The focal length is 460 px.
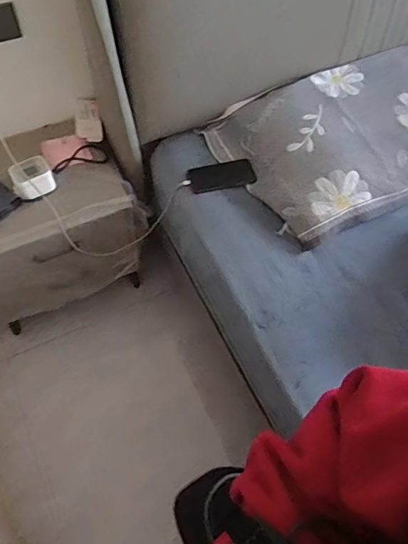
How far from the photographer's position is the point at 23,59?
1.065 meters

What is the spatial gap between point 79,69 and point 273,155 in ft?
1.739

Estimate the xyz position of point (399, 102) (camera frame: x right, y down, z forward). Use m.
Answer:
(0.492, -0.433, 1.155)

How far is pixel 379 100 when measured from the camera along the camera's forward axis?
114.2 cm

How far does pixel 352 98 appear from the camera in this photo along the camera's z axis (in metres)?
1.140

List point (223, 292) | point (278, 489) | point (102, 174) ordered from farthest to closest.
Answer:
1. point (102, 174)
2. point (223, 292)
3. point (278, 489)

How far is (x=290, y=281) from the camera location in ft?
3.307

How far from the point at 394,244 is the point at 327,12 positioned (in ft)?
1.933

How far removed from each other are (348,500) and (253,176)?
887 millimetres

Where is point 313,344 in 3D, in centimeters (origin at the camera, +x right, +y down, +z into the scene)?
(22.0, 14.3, 94.7)

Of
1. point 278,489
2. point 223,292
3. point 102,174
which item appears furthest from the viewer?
point 102,174

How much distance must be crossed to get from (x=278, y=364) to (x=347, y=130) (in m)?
0.585

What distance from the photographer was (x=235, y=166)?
3.698ft

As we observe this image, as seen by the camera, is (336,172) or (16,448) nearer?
(336,172)

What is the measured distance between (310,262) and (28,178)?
68.2cm

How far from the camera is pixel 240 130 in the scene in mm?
1142

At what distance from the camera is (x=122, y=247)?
1246 millimetres

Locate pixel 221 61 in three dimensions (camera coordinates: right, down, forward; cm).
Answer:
(4.7, -60.3, 127.4)

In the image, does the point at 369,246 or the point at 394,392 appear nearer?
the point at 394,392

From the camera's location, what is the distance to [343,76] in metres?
1.171

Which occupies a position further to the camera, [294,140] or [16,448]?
[16,448]

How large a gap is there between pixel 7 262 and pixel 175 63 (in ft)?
2.400

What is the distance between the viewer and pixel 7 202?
44.58 inches
